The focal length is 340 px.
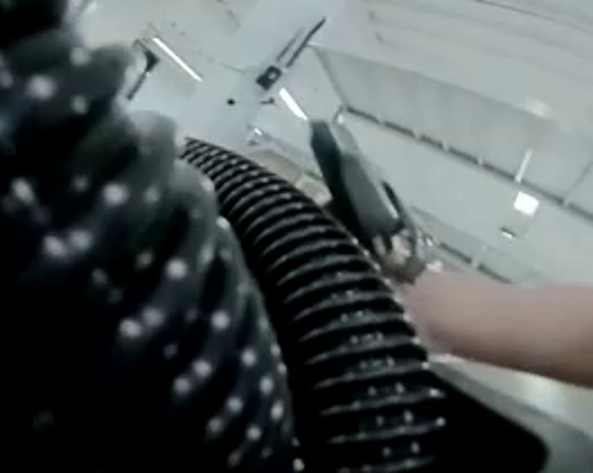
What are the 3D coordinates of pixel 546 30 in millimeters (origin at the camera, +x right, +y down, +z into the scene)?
(1476, -1154, 1517)

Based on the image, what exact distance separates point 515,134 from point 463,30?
144.3 cm

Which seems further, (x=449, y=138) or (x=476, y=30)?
(x=476, y=30)

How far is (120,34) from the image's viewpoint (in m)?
3.913

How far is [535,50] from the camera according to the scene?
173.3 centimetres

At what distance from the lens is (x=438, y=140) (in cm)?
155.4

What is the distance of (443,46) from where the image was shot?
2284 mm

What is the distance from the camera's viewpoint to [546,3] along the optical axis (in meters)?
1.332

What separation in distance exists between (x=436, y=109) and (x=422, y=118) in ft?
0.508

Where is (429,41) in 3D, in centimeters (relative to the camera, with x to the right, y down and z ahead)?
(106.3, -150.6, 232.3)

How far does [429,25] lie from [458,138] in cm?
136.9

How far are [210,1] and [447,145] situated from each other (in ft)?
11.263

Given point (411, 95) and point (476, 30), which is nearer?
point (411, 95)

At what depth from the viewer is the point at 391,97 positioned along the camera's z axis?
1.406m

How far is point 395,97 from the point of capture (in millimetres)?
1385

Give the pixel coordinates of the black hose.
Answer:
[373,435]

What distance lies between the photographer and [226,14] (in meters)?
3.630
